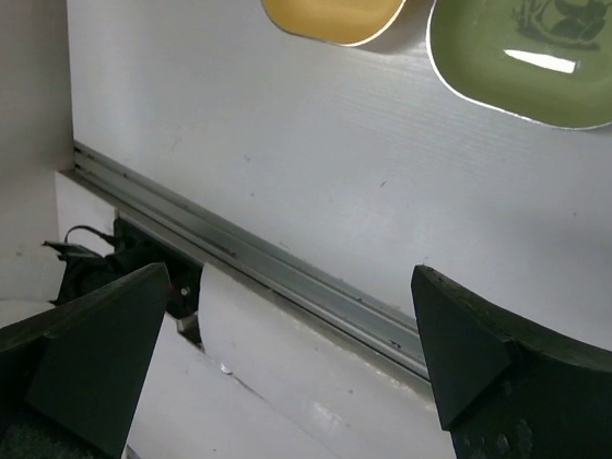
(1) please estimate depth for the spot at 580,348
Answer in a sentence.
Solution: From the lens, the spot at 580,348 is about 3.1 in away.
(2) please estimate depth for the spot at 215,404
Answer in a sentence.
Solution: From the lens, the spot at 215,404 is about 24.5 in away.
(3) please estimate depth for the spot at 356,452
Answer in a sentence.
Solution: From the lens, the spot at 356,452 is about 18.4 in away.
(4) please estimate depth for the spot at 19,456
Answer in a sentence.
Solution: From the lens, the spot at 19,456 is about 3.0 in away.
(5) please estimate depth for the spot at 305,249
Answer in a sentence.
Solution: From the lens, the spot at 305,249 is about 17.6 in away.
